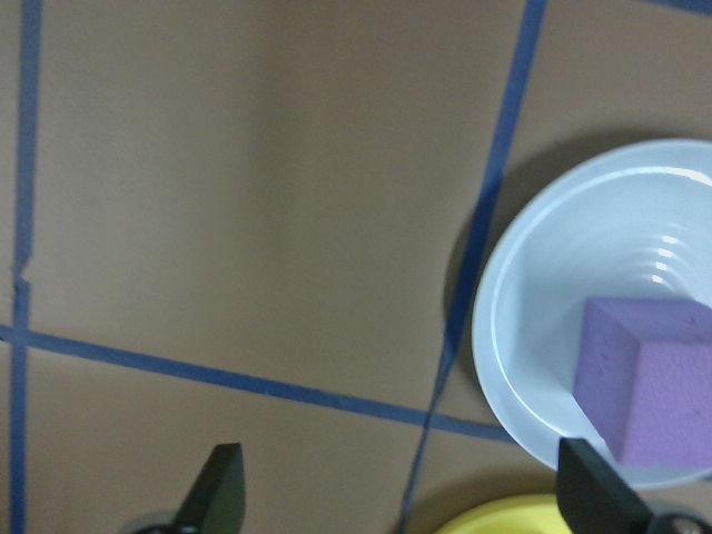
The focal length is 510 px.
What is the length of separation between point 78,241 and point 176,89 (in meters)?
0.102

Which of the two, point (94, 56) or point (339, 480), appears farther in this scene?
point (339, 480)

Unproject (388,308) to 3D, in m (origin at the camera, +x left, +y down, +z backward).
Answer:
(-0.016, 0.024, -0.287)

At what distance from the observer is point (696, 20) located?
0.807 feet

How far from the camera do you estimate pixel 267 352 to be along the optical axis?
0.296 m

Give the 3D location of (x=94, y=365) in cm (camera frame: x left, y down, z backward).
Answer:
(15.8, 5.9, -30.5)

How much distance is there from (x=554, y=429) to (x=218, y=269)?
0.694 ft

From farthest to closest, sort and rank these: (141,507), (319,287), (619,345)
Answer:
(141,507)
(319,287)
(619,345)

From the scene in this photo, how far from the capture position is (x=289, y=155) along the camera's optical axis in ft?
0.881

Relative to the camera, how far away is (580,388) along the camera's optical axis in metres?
0.280

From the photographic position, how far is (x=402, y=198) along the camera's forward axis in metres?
0.272

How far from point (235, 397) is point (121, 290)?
8.9 centimetres

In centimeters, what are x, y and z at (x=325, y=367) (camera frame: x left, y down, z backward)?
(2.0, 5.9, -29.7)

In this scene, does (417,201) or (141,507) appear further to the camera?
(141,507)

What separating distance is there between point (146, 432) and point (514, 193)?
25.8 centimetres

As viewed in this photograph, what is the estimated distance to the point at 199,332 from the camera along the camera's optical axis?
0.976 ft

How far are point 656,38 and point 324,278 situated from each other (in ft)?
0.672

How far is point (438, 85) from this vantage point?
0.258 metres

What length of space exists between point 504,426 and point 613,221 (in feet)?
0.406

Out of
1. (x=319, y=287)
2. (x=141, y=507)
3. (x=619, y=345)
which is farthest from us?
(x=141, y=507)

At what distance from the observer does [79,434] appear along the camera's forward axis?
0.317 meters

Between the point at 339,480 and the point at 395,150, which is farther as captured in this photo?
the point at 339,480

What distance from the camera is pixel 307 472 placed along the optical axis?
12.38 inches
